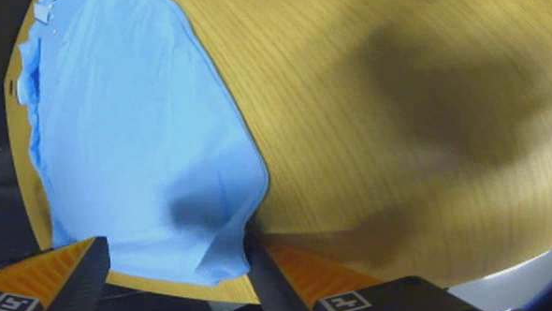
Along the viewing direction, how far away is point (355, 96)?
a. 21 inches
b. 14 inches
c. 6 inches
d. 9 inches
c.
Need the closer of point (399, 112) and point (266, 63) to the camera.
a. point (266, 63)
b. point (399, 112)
b.
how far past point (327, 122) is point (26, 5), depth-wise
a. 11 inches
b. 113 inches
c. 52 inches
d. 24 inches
a.
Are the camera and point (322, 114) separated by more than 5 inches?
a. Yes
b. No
a.
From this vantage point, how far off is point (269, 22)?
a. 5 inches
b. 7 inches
b.
